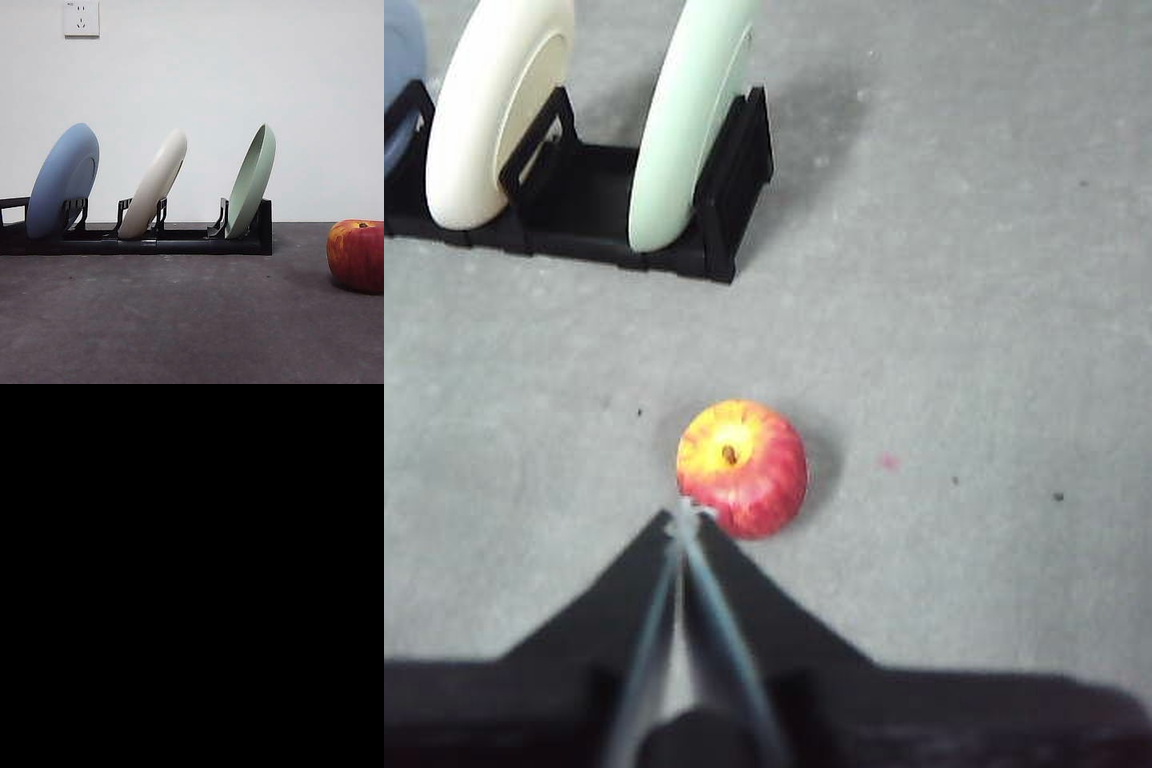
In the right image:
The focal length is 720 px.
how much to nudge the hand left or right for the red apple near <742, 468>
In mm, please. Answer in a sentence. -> I need to move sideways to line up with the red apple near <742, 468>, and the move is 27mm right.
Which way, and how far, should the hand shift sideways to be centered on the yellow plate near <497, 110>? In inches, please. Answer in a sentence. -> Lining my fingers up with the yellow plate near <497, 110> takes a sideways move of 4.6in left.
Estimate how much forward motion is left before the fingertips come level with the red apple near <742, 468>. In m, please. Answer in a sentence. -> In the gripper's forward direction, the gap from the tips to the red apple near <742, 468> measures 0.216m.
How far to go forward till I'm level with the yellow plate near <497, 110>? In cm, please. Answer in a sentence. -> Looking down the gripper's axis, the fingertips are behind the yellow plate near <497, 110> by 36.4cm.
